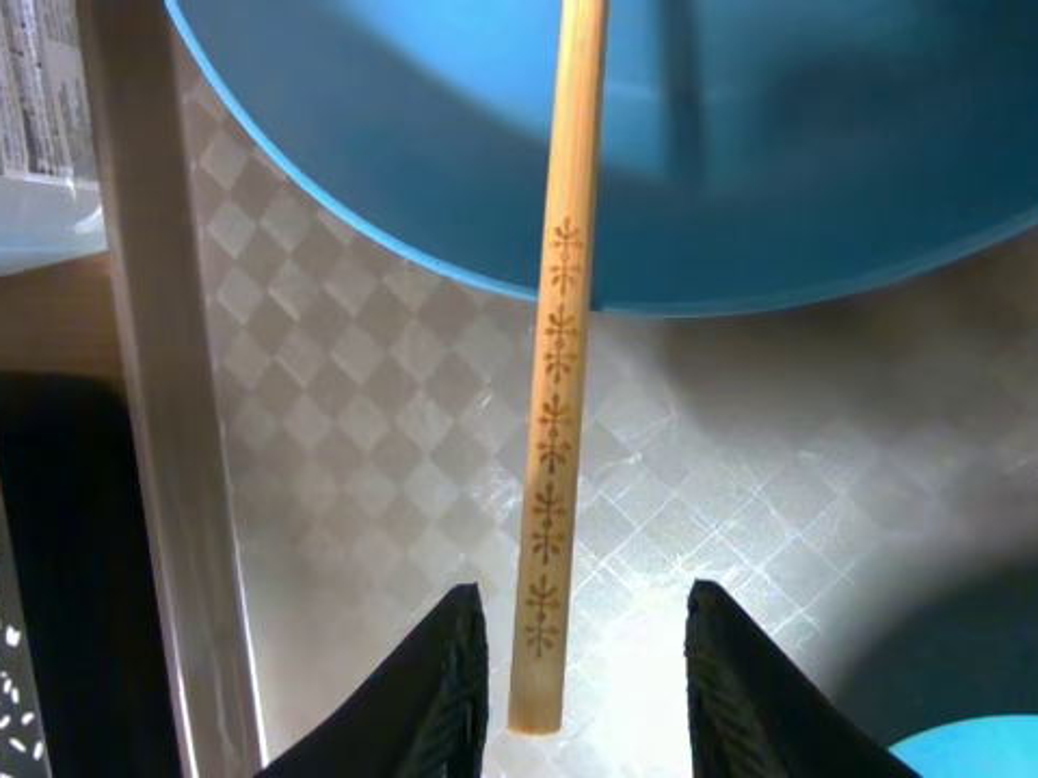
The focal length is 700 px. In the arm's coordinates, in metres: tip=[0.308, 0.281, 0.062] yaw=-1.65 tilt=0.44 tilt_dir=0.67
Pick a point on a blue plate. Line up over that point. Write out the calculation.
Blue plate: at (848, 137)
Going straight down, the gripper lands at: (573, 637)
Error right in the image ≈ 0.035 m
Error up in the image ≈ 0.077 m
Image right, in the arm's axes = (cos(yaw), sin(yaw)) = (cos(-1.65), sin(-1.65)) = (-0.079, -0.997)
Image up, in the arm's axes = (-sin(yaw), cos(yaw)) = (0.997, -0.079)
Move = error right × image right + error up × image up = 0.035 × (-0.079, -0.997) + 0.077 × (0.997, -0.079) = (0.074, -0.041) m
Goal = tip + move = (0.308, 0.281) + (0.074, -0.041) = (0.382, 0.240) m
Length of the move = √(0.074² + (-0.041)²) = 0.085 m
Lined up before moving (within 0.02 m)? 0.085 ≥ 0.02, so no
